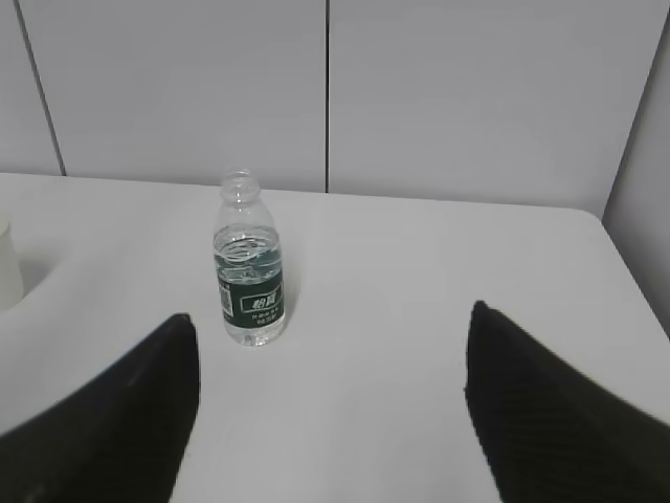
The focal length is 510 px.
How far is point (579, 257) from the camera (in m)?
0.637
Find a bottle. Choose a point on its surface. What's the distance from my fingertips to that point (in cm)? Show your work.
Where the fingertips would meet: pixel (332, 340), depth ≈ 12.1 cm
Bottle: pixel (249, 263), depth ≈ 45.1 cm
Ahead = object depth − fingertip depth = 45.1 − 12.1 = 33.0 cm
Right of the fingertips ≈ -7.6 cm
Down from the fingertips ≈ 0.2 cm
Distance = √(ahead² + right² + down²) = √(33.0² + (-7.6)² + 0.2²) = 33.9 cm
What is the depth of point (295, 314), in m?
0.538
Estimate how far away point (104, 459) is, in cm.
7.4
